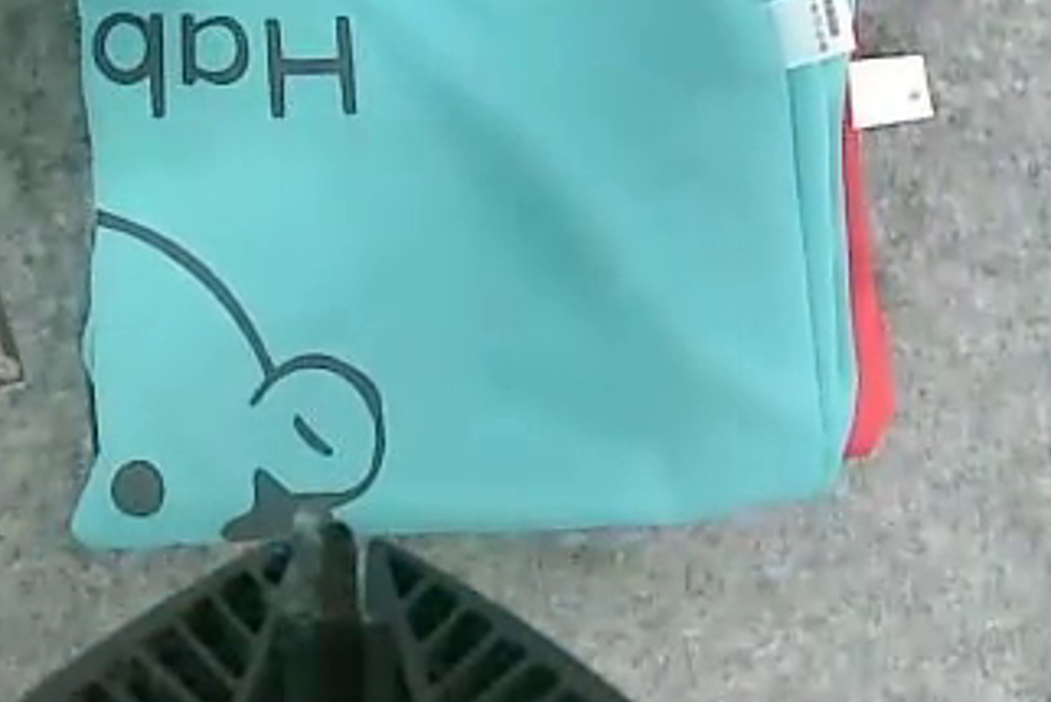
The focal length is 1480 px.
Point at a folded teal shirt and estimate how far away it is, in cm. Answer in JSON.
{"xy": [455, 171], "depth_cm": 27.5}
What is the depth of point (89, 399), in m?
0.273
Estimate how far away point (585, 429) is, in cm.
27.6
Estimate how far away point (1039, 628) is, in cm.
33.8
